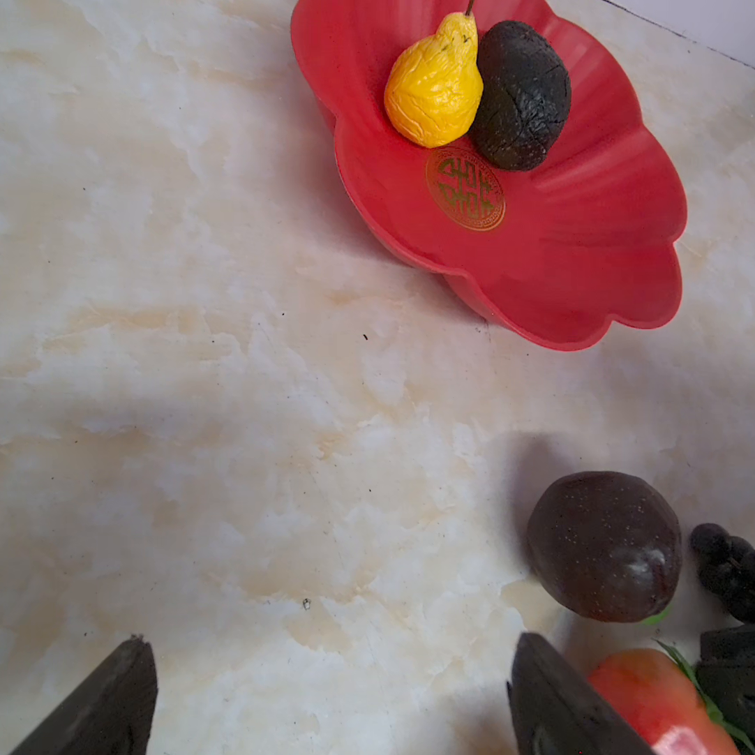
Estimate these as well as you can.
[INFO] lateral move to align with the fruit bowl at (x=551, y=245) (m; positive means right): 0.146
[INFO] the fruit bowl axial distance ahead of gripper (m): 0.252
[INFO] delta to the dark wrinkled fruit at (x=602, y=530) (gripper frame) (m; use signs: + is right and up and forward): [0.112, -0.042, 0.086]
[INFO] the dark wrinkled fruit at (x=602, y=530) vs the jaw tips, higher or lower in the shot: higher
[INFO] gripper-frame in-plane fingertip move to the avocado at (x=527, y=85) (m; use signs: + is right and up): [0.115, 0.118]
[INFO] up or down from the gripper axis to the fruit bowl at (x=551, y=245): up
